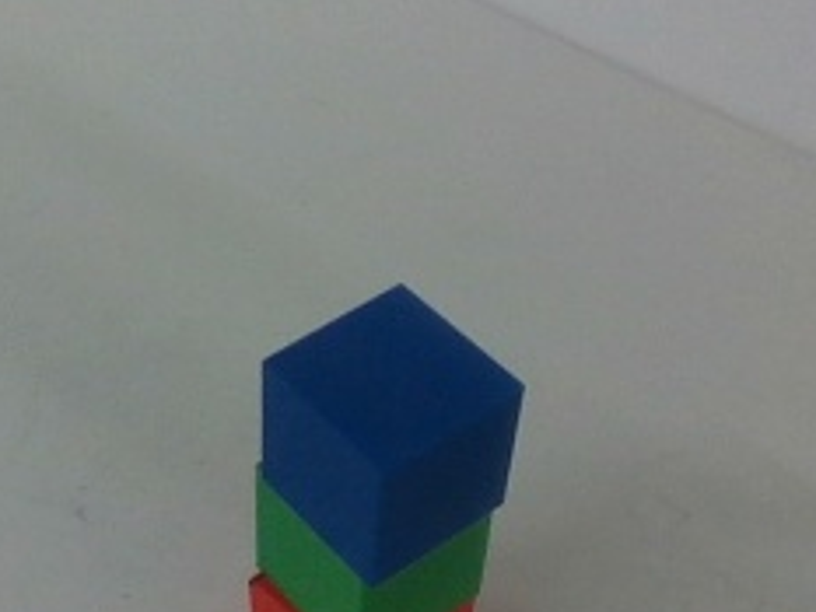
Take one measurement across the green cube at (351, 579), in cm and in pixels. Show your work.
Real span: about 6.2 cm
Edge pixels: (261, 562), (464, 602)
Span in the image = sqrt((464 - 261)^2 + (602 - 562)^2) = 207 px
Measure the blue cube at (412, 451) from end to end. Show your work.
Real span: about 7.0 cm
Edge pixels: (306, 339), (477, 520)
Span in the image = sqrt((477 - 306)^2 + (520 - 339)^2) = 249 px
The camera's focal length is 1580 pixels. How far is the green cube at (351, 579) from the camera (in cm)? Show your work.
Depth = focal length * real span / span in the image = 1580 * 6.2 / 207 = 47.3 cm
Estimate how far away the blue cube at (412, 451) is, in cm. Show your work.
Depth = focal length * real span / span in the image = 1580 * 7.0 / 249 = 44.4 cm
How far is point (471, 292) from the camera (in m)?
0.653
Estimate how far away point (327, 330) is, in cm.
43.3
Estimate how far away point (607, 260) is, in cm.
66.9
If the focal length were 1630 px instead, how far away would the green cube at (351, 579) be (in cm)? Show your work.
Depth = focal length * real span / span in the image = 1630 * 6.2 / 207 = 48.8 cm
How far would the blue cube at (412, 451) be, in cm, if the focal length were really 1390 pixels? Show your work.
Depth = focal length * real span / span in the image = 1390 * 7.0 / 249 = 39.1 cm
